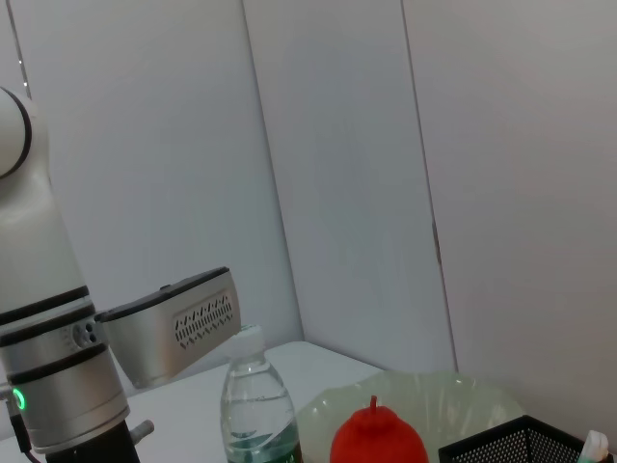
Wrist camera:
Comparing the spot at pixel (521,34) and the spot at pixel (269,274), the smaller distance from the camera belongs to the spot at pixel (521,34).
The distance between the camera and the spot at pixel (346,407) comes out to 60.9 cm.
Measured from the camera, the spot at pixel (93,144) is 85.2 cm away.
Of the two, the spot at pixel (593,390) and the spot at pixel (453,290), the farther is the spot at pixel (453,290).
